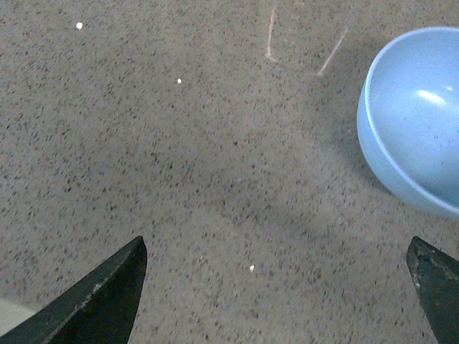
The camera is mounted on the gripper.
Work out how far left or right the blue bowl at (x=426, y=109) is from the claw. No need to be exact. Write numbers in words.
six inches right
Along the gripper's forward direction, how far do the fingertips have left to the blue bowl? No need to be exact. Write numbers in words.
seven inches
